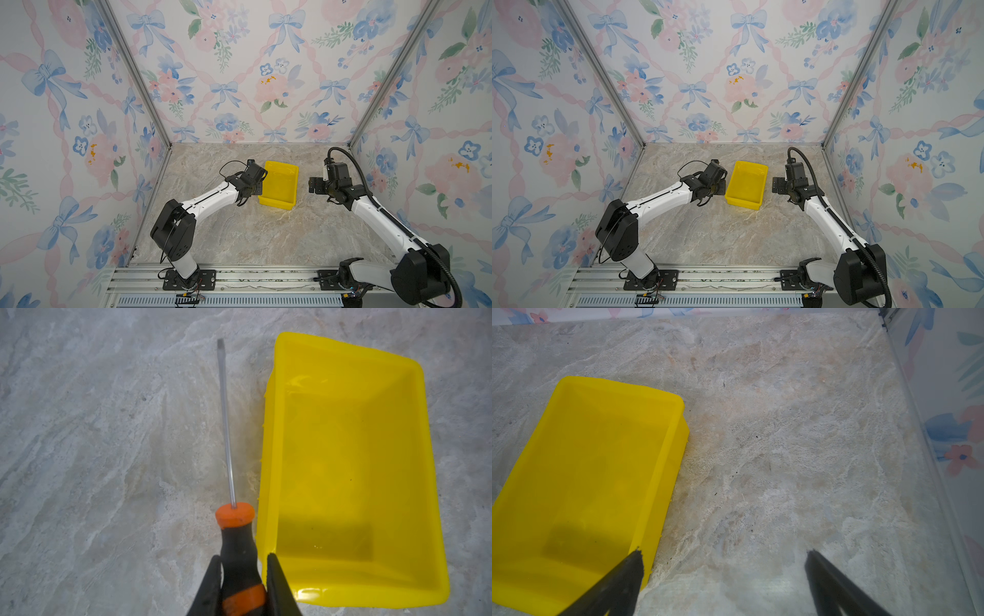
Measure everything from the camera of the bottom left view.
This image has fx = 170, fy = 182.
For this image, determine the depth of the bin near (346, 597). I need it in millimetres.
148
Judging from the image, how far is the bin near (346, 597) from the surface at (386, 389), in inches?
10
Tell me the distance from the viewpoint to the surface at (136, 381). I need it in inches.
9
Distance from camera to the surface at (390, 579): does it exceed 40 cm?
no
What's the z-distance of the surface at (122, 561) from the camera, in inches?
8
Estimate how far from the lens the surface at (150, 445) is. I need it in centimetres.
22
